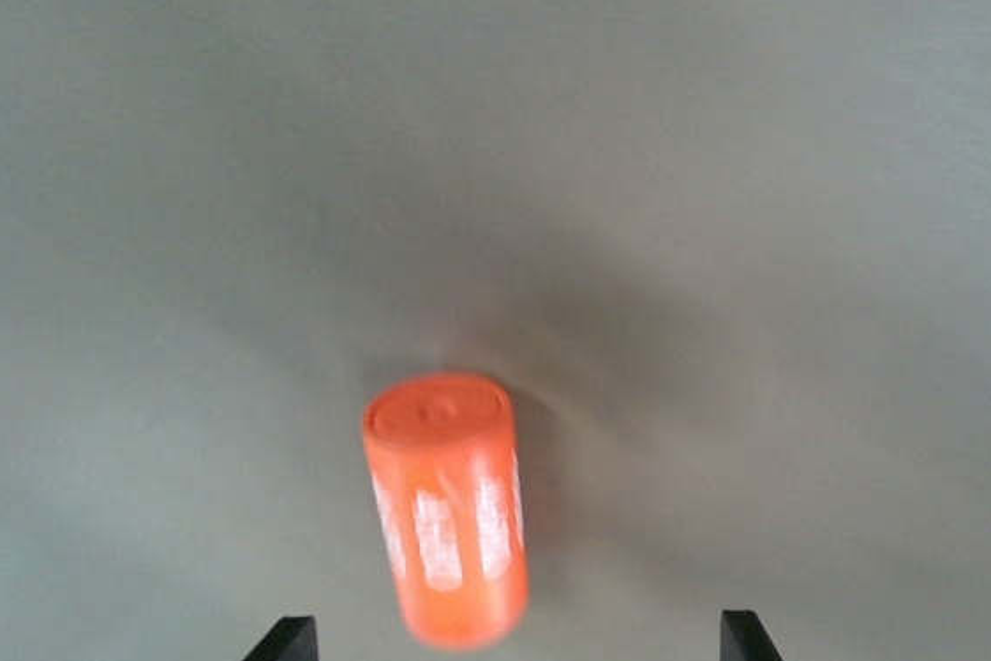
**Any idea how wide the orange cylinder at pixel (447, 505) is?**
The orange cylinder at pixel (447, 505): about 4.4cm.

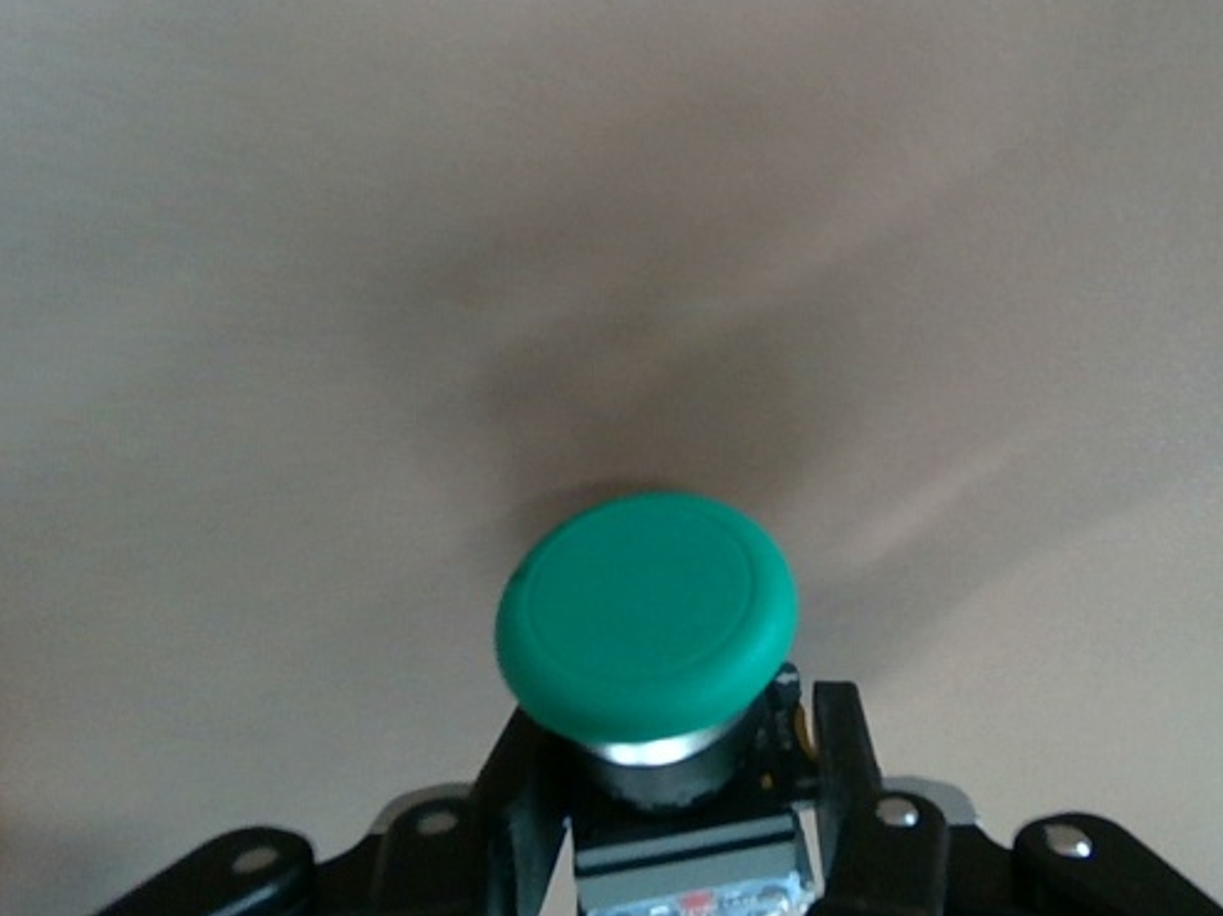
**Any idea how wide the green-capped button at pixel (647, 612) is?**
The green-capped button at pixel (647, 612): about 3.6cm.

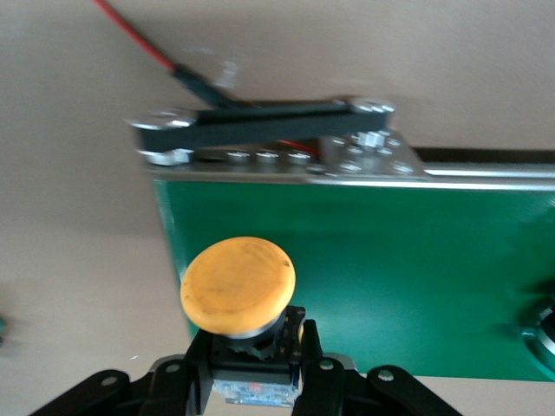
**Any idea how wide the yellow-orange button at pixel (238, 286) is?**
The yellow-orange button at pixel (238, 286): about 3.8cm.

